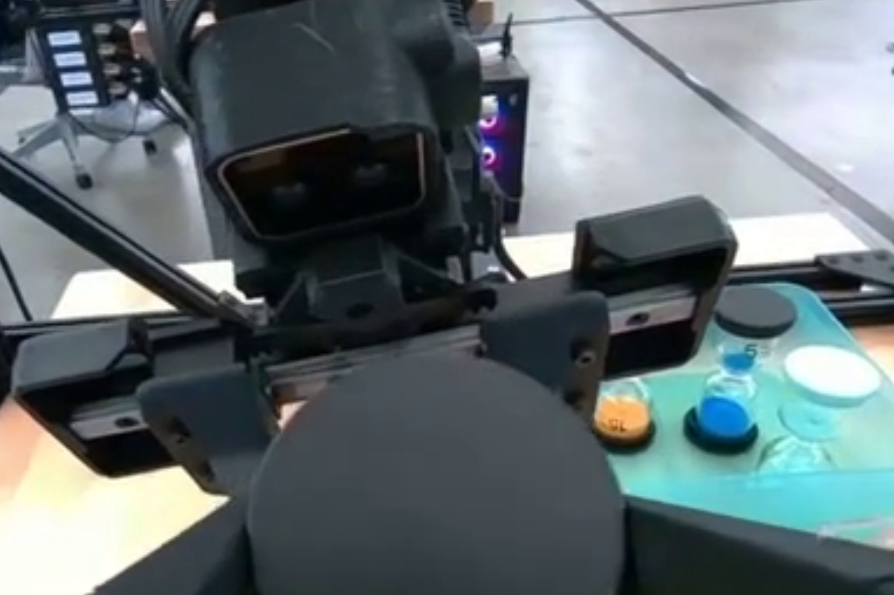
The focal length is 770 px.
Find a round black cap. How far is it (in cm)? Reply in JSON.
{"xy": [438, 497], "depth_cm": 9.0}
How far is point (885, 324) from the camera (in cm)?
59.2
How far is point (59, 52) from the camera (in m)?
1.730
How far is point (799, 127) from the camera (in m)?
3.043
